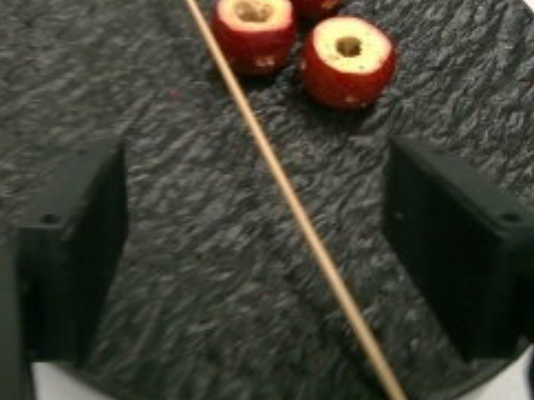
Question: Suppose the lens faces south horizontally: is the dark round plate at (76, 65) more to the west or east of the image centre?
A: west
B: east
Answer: B: east

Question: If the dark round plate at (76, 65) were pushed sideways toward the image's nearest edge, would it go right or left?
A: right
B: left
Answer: B: left

